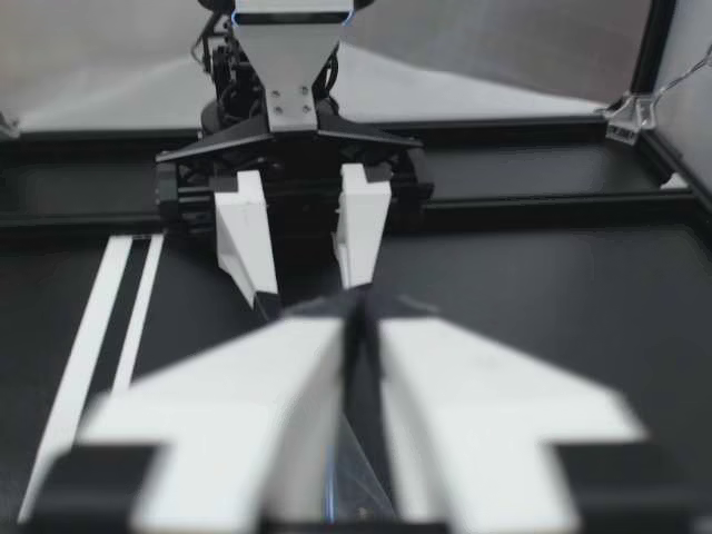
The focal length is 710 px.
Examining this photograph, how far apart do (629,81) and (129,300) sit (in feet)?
2.12

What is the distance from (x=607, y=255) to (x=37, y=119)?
2.023ft

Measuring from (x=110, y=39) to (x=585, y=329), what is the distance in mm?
621

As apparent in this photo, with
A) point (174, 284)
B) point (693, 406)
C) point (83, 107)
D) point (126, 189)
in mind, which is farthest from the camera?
point (83, 107)

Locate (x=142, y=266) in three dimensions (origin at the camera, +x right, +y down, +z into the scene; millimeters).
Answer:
(-173, -9, 585)

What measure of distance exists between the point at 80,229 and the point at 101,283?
0.07 metres

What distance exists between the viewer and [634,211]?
0.66 meters

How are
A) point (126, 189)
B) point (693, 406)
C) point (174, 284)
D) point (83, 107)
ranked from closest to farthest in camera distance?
point (693, 406)
point (174, 284)
point (126, 189)
point (83, 107)

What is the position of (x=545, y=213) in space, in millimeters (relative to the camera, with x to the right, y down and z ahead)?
(179, -60, 658)

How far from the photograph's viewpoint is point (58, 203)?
0.66m

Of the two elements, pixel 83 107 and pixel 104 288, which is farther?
pixel 83 107

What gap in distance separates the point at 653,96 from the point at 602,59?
3.09 inches

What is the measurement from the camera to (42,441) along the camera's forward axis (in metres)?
0.45

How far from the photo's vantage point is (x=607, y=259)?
0.61 metres

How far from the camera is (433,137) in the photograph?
76.9 centimetres

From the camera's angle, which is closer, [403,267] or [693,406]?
[693,406]

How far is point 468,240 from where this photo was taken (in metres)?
0.62

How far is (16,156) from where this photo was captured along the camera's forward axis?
2.395ft

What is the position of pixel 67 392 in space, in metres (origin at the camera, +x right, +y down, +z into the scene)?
(-0.193, 0.078, 0.479)

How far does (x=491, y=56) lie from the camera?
0.88 meters

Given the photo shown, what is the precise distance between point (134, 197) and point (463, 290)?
32.4cm

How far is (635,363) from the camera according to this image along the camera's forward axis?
0.51m

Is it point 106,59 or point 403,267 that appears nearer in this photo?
point 403,267
